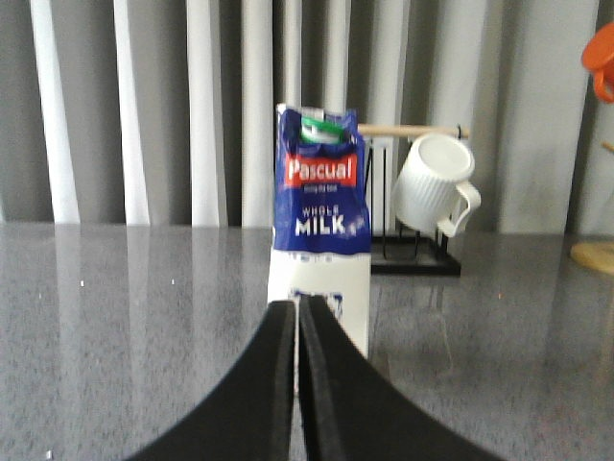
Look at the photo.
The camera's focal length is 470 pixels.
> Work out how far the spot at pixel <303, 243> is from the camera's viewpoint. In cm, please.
31.2cm
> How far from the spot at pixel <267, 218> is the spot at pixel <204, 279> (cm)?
23.7cm
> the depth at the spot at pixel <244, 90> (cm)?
72.7cm
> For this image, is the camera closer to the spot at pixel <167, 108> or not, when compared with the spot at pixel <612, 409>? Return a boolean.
false
